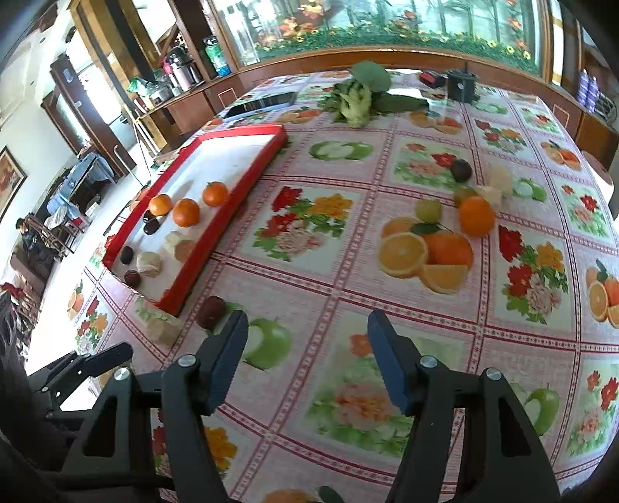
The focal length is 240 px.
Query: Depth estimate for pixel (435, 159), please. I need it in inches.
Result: 9.6 inches
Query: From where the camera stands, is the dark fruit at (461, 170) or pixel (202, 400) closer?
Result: Pixel (202, 400)
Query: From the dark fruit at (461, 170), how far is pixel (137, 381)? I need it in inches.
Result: 11.9 inches
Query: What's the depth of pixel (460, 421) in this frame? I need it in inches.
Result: 4.2 inches
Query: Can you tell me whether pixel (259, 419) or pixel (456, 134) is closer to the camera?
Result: Pixel (259, 419)
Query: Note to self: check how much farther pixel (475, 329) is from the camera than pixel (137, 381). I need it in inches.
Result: 3.0 inches
